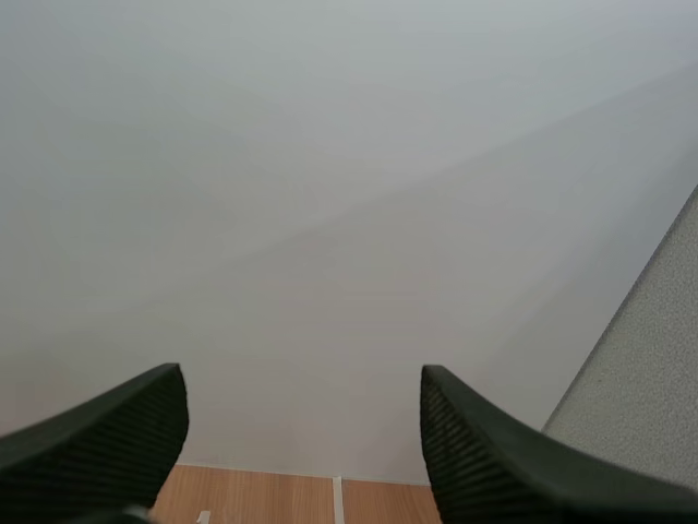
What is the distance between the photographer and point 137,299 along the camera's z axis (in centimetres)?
41.5

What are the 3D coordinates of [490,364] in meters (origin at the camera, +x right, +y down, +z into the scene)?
(0.166, 0.117, 0.506)

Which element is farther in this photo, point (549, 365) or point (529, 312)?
point (549, 365)

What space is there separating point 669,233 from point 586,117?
0.559ft

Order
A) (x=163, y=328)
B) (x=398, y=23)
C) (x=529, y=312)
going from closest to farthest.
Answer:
1. (x=398, y=23)
2. (x=163, y=328)
3. (x=529, y=312)

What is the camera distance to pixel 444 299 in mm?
450

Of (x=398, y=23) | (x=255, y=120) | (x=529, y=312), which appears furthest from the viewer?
(x=529, y=312)

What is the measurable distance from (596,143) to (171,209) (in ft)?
1.256

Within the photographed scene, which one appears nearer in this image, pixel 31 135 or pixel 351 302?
pixel 31 135

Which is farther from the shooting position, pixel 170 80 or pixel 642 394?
pixel 642 394

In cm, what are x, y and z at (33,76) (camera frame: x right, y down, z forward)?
(-23.4, -14.0, 30.8)

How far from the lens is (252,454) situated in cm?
54.3

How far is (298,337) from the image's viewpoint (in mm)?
456

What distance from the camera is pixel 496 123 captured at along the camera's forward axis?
359 millimetres

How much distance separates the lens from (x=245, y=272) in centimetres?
40.9

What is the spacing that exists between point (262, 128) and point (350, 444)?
411 mm

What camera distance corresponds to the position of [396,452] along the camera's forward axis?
56.9 cm

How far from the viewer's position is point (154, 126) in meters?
0.333

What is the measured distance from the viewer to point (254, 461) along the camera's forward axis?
21.63 inches

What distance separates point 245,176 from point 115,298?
0.609ft

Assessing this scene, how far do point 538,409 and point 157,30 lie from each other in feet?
1.935

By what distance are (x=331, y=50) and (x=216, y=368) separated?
342 mm

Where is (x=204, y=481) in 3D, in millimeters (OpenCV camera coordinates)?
(-185, 271, 527)
